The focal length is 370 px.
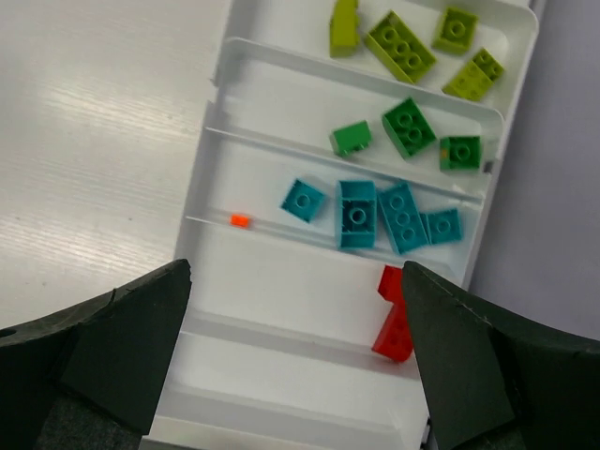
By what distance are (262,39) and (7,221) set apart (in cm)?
30.0

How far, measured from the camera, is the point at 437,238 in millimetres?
351

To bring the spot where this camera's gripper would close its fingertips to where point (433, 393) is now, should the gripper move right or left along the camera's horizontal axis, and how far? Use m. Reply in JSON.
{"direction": "right", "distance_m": 0.044}

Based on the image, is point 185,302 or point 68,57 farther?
point 68,57

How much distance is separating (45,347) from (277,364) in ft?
1.077

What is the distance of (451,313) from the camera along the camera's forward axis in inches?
3.81

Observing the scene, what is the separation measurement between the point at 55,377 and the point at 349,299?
317mm

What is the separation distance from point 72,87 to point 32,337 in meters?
0.352

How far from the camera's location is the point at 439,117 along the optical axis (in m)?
0.361

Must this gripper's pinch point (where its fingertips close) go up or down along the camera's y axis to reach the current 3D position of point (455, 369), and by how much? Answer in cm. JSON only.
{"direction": "down", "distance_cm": 1.9}

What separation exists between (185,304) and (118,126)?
0.890 feet

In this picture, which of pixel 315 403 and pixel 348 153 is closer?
pixel 348 153

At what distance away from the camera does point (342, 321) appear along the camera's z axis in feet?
1.223

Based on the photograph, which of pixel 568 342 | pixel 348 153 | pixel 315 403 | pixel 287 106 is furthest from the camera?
pixel 315 403

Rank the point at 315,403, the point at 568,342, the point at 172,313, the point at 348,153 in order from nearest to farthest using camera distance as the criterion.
the point at 568,342
the point at 172,313
the point at 348,153
the point at 315,403

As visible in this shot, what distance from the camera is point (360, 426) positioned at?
1.250 feet

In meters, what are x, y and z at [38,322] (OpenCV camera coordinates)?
(-0.063, 0.023, 0.085)

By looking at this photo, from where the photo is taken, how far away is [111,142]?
0.349m

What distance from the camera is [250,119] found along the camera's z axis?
0.351m

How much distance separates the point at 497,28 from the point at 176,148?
327 millimetres

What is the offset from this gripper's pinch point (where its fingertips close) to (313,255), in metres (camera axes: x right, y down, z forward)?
(0.011, 0.014, 0.216)

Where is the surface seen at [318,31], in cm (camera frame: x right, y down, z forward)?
(1.0, -18.3, 35.0)

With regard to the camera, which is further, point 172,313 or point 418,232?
point 418,232

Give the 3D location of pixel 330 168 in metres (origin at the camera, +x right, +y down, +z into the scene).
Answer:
(0.022, -0.053, 0.359)

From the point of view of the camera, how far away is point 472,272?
1.216 ft

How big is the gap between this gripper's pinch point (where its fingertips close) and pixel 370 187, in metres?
0.202

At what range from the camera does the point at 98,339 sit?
86 millimetres
